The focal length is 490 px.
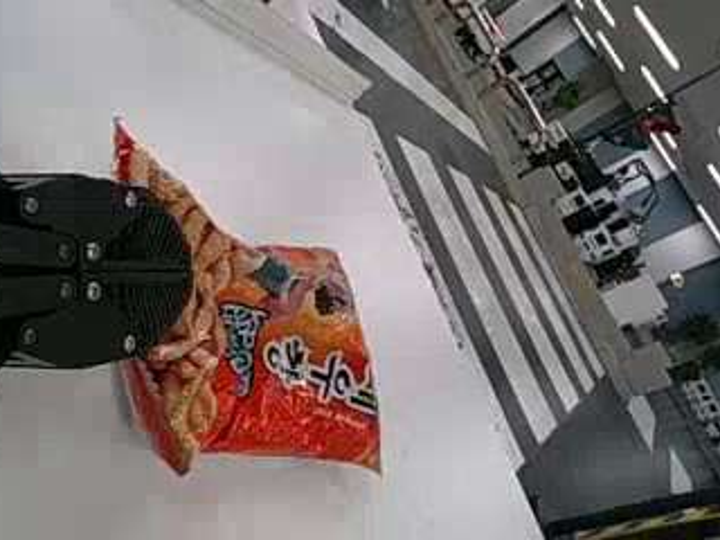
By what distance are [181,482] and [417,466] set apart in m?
0.225

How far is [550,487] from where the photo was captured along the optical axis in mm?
2726

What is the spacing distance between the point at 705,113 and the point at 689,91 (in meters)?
0.426

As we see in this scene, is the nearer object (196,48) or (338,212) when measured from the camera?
(196,48)

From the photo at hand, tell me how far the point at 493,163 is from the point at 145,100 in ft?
20.931

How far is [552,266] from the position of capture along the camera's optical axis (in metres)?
6.197

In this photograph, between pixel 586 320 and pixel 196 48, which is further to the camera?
pixel 586 320

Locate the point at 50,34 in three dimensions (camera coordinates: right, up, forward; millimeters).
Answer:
(-201, 153, 306)

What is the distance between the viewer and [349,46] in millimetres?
3640

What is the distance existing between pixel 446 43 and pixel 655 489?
248.57 inches

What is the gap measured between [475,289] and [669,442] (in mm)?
5951

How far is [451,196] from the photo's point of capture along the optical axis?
390.5 centimetres

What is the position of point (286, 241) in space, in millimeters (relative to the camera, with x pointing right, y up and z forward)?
(-62, 24, 410)

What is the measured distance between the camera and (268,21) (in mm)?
525

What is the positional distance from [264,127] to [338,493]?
13.11 inches

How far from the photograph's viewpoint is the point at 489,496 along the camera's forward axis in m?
0.482

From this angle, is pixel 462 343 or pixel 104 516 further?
pixel 462 343

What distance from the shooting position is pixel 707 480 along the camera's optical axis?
8.803 m

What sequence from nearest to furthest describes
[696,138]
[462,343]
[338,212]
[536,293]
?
[338,212] → [462,343] → [536,293] → [696,138]

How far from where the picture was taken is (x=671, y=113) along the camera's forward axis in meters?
5.607

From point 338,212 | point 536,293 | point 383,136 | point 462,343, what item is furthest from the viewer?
point 536,293

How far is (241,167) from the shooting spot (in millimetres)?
408

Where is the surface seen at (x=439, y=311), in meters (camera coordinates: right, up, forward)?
(0.096, -0.050, 0.595)
